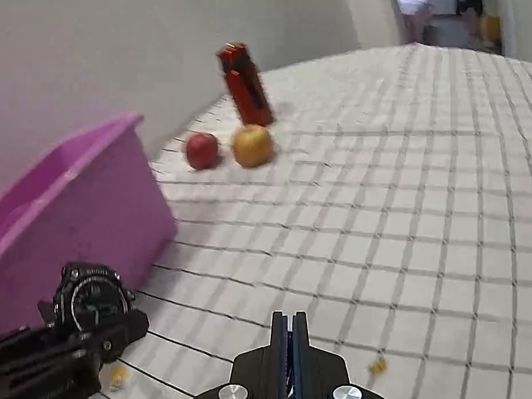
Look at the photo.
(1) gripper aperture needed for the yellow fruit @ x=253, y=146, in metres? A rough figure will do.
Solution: I'd say 0.07 m.
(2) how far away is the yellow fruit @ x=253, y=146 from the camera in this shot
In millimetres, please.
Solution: It's roughly 563 mm from the lens.
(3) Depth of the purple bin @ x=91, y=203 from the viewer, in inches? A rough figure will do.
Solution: About 14 in.
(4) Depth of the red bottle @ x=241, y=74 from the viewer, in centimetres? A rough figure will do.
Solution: Looks like 64 cm.
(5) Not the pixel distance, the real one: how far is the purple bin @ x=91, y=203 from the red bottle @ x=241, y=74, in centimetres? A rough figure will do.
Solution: Around 43 cm, point to point.
